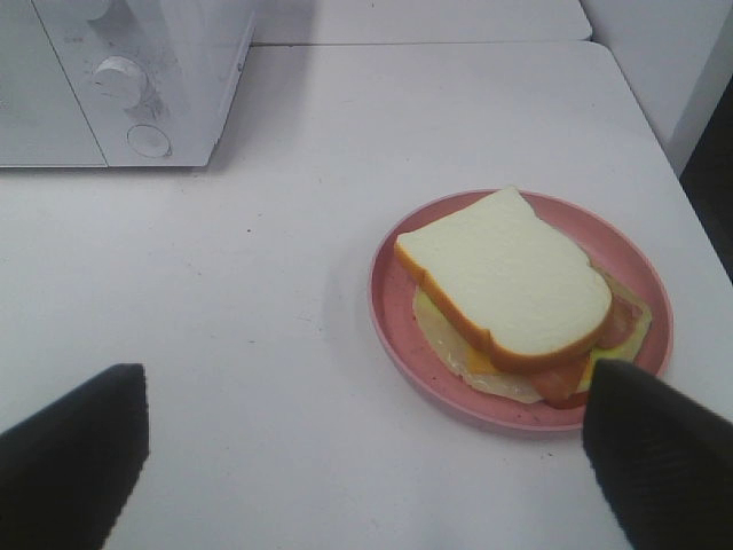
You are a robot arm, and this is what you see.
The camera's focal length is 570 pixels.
lateral correction for the sandwich near x=503, y=282: right
the round pink plate near x=395, y=328 L-R distance from jaws (centimeters): right by 2.7
approach-axis distance from the gripper tips to the round pink plate near x=395, y=328 (centimeters): 26.7
